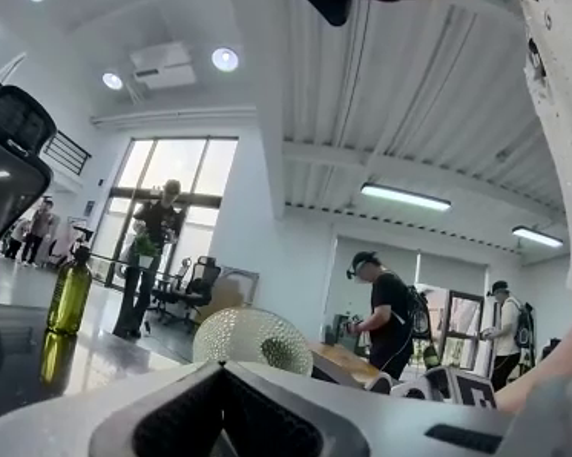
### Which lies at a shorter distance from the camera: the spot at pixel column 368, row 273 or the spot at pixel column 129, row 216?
the spot at pixel column 368, row 273

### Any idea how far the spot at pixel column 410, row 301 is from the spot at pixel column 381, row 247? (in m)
I'd say 3.2 metres.

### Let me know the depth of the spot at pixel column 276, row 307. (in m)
Close to 4.0 metres.

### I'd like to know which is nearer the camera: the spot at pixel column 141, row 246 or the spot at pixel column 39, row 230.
Pretty sure it's the spot at pixel column 141, row 246.

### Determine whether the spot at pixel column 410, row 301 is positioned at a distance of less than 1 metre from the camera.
no

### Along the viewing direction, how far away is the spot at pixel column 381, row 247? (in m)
Maybe 4.7 metres.

